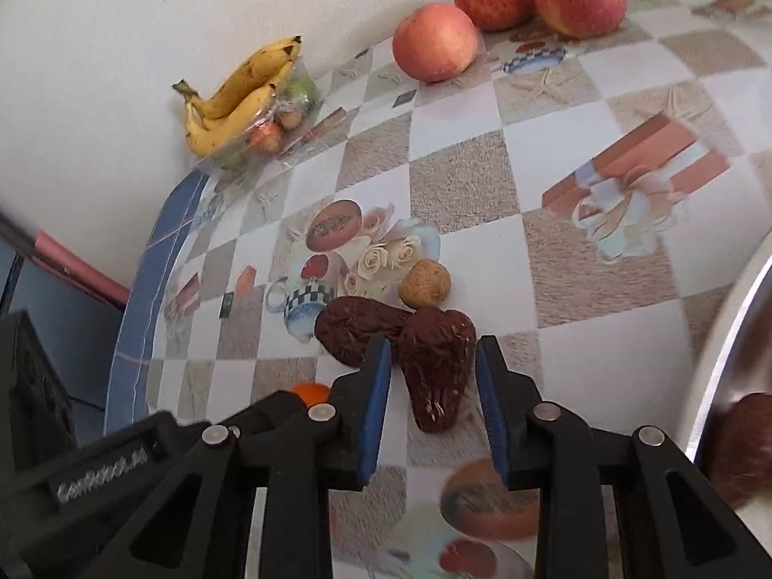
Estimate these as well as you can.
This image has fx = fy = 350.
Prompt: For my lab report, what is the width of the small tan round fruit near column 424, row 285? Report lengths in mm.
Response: Approximately 22 mm.

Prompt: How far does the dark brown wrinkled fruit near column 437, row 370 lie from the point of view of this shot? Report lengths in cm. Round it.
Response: Approximately 14 cm.

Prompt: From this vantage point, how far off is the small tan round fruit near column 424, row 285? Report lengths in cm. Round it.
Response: Approximately 16 cm.

